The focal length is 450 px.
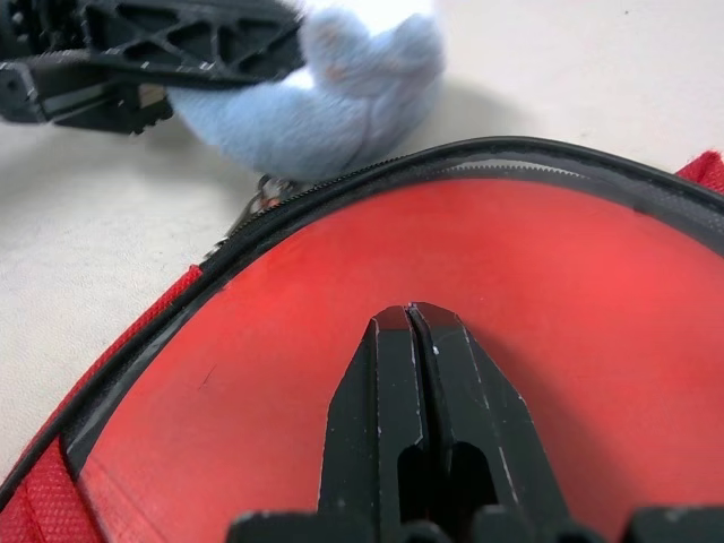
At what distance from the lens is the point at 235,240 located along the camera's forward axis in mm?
124

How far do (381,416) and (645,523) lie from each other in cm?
3.3

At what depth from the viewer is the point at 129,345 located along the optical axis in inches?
4.35

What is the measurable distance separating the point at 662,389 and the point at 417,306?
0.172 feet

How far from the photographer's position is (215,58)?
4.81 inches

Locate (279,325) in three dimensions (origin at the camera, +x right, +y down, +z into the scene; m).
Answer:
(-0.019, 0.014, 0.113)

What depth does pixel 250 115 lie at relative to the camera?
0.418 ft

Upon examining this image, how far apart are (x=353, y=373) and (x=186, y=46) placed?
10.6 cm

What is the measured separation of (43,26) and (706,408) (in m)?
0.191

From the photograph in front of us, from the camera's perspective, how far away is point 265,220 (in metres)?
0.126

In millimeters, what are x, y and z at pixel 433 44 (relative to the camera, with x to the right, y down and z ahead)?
(20, -58, 114)

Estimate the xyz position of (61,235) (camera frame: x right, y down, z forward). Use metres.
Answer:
(-0.111, -0.013, 0.166)

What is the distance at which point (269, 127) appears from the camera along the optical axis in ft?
0.420

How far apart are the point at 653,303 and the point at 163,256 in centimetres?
14.5

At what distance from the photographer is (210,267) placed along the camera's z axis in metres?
0.120

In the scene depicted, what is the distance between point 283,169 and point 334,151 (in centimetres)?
1.7

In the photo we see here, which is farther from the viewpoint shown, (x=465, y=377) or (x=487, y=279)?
(x=487, y=279)

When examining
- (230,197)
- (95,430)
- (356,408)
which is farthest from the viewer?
(230,197)

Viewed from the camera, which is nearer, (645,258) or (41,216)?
(645,258)

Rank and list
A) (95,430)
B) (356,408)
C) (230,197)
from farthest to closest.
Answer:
(230,197) > (95,430) > (356,408)

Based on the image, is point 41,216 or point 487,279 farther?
point 41,216

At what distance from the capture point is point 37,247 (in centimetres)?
16.5

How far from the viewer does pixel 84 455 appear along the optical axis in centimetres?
10.1
